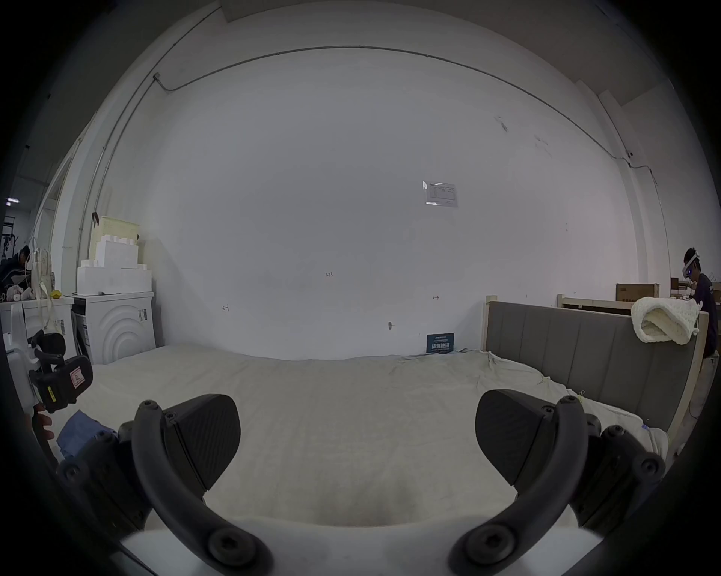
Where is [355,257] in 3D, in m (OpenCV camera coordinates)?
(-0.028, -0.170, 1.159)

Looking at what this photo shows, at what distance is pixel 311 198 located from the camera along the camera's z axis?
1.137 m

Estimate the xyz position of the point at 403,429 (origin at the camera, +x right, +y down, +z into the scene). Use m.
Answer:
(0.117, 0.385, 0.492)

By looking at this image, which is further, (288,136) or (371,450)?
(288,136)

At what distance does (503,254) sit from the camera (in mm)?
1207

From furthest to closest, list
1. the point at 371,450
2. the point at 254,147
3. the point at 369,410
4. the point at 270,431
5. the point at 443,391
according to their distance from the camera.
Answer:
1. the point at 254,147
2. the point at 443,391
3. the point at 369,410
4. the point at 270,431
5. the point at 371,450

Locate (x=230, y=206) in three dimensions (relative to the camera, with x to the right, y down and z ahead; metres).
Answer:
(-0.817, -0.515, 1.108)

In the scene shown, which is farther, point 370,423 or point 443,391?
point 443,391

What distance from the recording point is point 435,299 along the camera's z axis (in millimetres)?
1186

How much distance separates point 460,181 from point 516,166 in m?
0.642

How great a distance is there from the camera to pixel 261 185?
1116 millimetres

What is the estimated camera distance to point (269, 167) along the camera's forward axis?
1.115m

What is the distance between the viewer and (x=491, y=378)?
27.93 inches

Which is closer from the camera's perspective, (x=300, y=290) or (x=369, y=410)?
(x=369, y=410)

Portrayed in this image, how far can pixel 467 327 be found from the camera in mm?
1197

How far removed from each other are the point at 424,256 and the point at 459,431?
0.930 meters

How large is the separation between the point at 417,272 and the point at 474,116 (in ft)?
4.678

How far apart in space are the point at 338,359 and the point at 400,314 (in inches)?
16.91

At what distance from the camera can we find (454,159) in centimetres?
118.4

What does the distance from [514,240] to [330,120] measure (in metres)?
1.498

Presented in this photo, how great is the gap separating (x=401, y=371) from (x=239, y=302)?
968 millimetres

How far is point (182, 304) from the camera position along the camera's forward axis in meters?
1.106

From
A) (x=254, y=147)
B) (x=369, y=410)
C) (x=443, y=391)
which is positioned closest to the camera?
(x=369, y=410)
